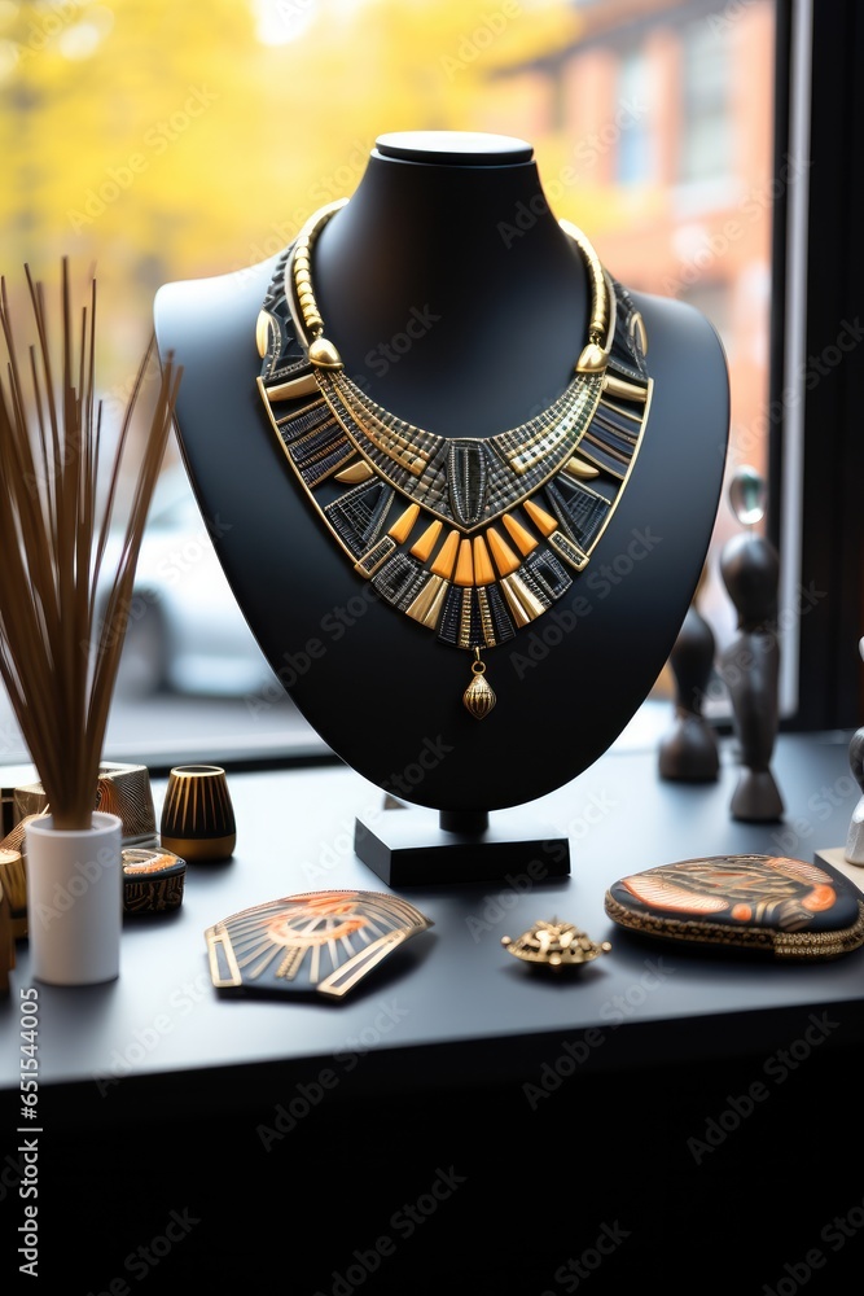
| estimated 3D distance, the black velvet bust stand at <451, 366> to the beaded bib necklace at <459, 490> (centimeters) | 6.2 |
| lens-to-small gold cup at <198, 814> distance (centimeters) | 106.5 |
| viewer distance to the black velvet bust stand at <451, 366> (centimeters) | 103.7 |
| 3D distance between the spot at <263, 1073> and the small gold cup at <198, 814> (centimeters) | 22.5 |
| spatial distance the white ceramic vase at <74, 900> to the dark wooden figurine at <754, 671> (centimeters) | 40.3 |
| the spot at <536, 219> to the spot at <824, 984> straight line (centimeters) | 38.1 |
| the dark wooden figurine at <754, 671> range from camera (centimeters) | 114.7 |
